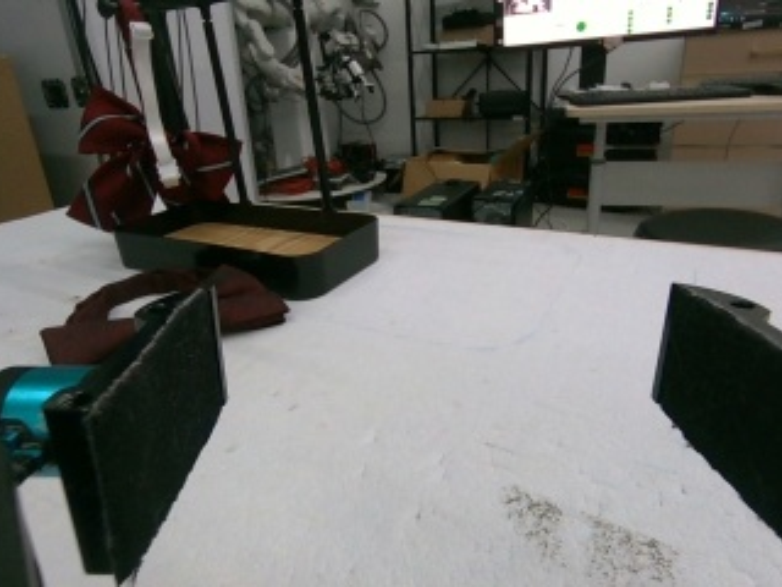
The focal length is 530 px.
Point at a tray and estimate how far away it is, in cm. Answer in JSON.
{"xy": [316, 255], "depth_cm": 32.5}
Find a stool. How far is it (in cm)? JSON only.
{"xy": [741, 228], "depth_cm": 105.2}
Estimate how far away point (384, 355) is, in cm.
26.5
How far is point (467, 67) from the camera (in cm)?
307.7
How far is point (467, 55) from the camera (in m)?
3.038
